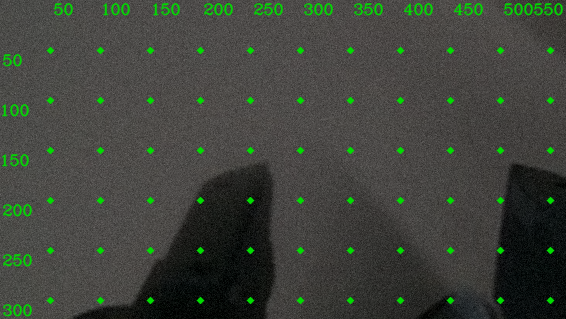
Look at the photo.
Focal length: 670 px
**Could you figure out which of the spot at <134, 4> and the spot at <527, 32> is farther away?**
Probably the spot at <134, 4>.

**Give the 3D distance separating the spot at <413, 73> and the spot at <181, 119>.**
I'd say 2.0in.

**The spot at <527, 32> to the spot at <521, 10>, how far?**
approx 0.2in

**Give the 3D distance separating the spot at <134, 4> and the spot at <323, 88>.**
Just about 2.3in.

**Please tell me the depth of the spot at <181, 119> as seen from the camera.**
6.0in, roughly.

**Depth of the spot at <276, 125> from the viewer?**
Roughly 5.6in.

